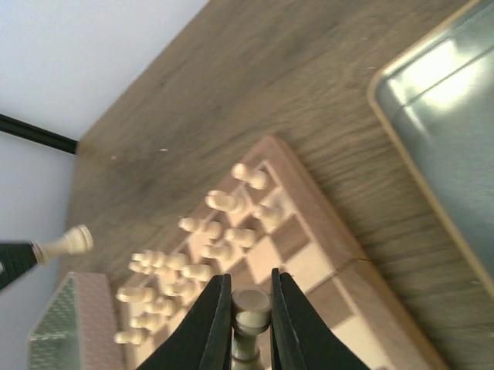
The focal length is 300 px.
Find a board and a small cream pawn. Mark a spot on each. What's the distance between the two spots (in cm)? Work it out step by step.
Board: pixel (311, 246), depth ~ 22.5 cm
Small cream pawn: pixel (255, 177), depth ~ 26.8 cm
Offset in the image plane ~ 6.6 cm
Depth offset = 26.8 - 22.5 = 4.3 cm
Straight-line distance = sqrt(offset in the image plane**2 + depth offset**2) = sqrt(6.6**2 + 4.3**2) = 7.9 cm
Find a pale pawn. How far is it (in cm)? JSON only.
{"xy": [220, 200], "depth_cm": 26.2}
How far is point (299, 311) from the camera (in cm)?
6.7
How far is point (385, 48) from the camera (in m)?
0.257
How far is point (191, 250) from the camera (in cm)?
31.7
